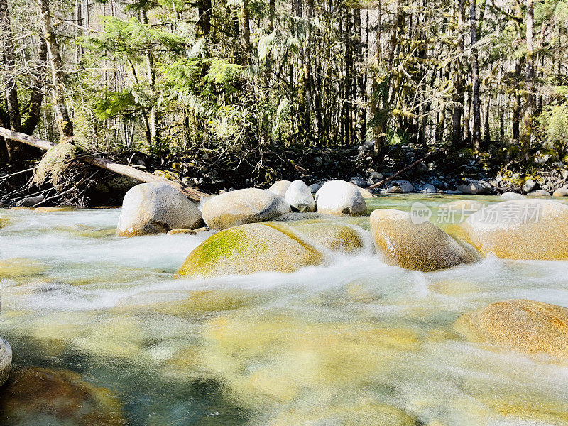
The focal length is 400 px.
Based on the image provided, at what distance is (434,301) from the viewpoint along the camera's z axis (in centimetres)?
340

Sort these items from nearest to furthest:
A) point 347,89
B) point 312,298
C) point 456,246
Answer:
point 312,298 < point 456,246 < point 347,89

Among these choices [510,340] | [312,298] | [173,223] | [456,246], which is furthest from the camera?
[173,223]

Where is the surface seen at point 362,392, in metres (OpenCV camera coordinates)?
(0.40, 0.90, 2.04)

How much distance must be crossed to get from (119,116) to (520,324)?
44.2 feet

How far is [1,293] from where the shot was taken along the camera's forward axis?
3.49 metres

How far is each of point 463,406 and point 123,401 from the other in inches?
63.6

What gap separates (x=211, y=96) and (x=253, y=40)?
2248mm

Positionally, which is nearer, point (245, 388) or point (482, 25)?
point (245, 388)

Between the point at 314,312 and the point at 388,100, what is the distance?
43.0 ft

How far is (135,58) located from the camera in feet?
40.2

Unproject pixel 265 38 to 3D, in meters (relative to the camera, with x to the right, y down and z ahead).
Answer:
(-0.51, -4.74, 11.00)

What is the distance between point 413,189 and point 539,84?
27.5ft

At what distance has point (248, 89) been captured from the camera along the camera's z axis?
11828 millimetres

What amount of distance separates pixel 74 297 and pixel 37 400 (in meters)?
1.80

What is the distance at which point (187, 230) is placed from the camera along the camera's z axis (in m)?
6.11

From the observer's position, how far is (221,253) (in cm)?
424

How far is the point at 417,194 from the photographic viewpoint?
12.7 meters

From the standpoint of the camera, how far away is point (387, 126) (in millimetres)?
13875

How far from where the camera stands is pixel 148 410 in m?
1.87

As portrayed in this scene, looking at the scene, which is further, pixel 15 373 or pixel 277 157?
pixel 277 157

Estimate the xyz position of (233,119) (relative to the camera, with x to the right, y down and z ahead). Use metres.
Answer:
(-1.40, -2.61, 11.29)

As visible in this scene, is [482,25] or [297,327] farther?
[482,25]
